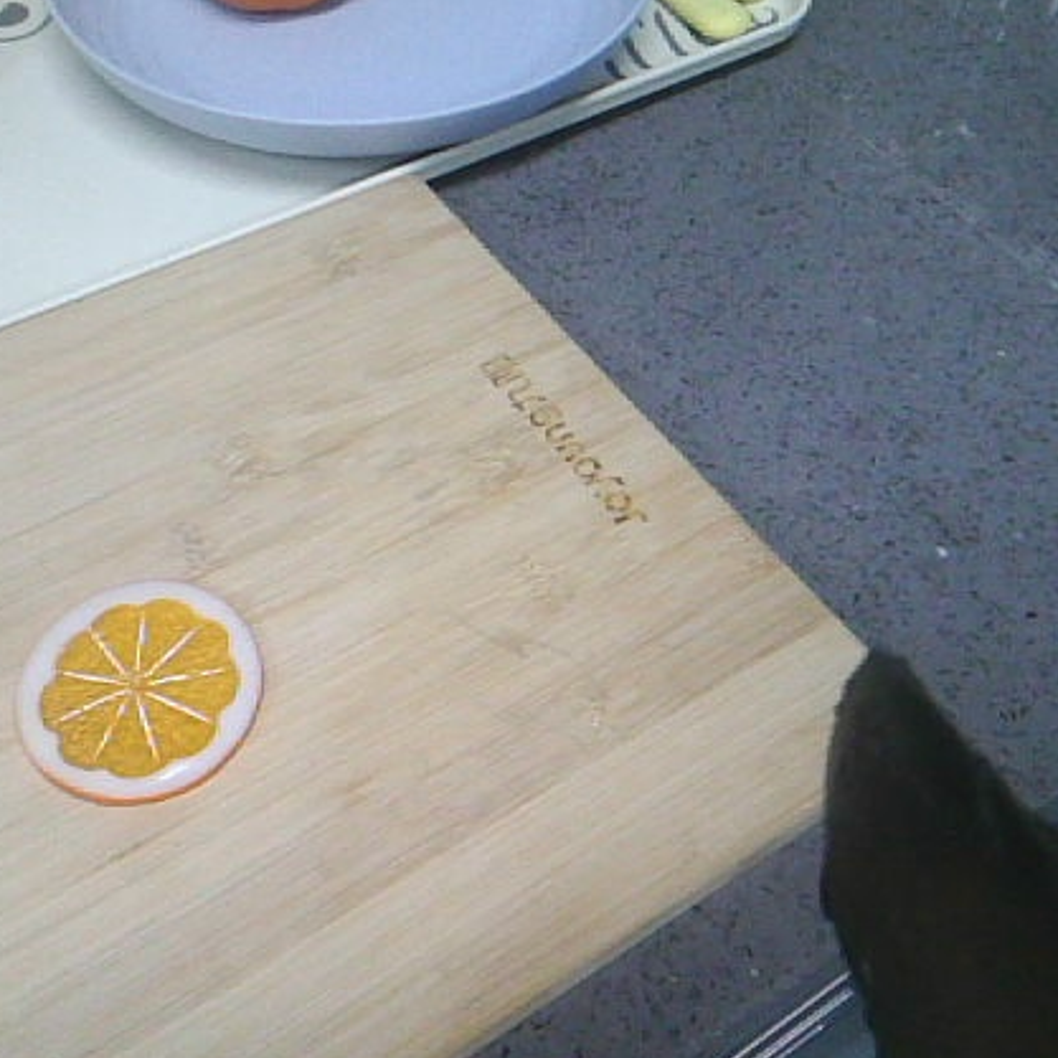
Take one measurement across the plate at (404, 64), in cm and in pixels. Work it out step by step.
Real size ≈ 17.4 cm
Edges: (95, 65), (594, 65)
Size in the image = 594 - 95 = 499 px
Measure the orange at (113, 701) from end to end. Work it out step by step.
Real size ≈ 5.8 cm
Edges: (20, 733), (258, 653)
Size in the image = sqrt((258 - 20)^2 + (733 - 653)^2) = 251 px
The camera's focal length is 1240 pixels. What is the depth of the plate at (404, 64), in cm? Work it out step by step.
Depth = focal length * real size / size in the image = 1240 * 17.4 / 499 = 43.2 cm
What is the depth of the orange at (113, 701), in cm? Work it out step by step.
Depth = focal length * real size / size in the image = 1240 * 5.8 / 251 = 28.7 cm
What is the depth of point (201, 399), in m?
0.359
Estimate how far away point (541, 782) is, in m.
0.290
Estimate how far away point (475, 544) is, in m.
0.329
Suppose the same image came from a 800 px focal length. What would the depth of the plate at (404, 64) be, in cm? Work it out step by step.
Depth = focal length * real size / size in the image = 800 * 17.4 / 499 = 27.9 cm
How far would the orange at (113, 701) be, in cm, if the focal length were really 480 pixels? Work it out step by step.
Depth = focal length * real size / size in the image = 480 * 5.8 / 251 = 11.1 cm
